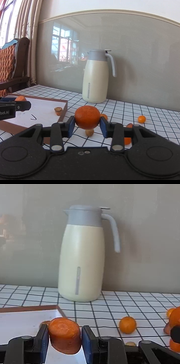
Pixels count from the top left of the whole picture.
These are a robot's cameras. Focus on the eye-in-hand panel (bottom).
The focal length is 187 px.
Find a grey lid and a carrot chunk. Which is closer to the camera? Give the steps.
Grey lid: at (84, 216), depth ≈ 47.3 cm
Carrot chunk: at (65, 338), depth ≈ 13.2 cm
Comparison: 13.2 < 47.3
Closer to the camera: carrot chunk
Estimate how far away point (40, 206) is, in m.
0.59
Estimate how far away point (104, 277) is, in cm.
65.7
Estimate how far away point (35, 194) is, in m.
0.58
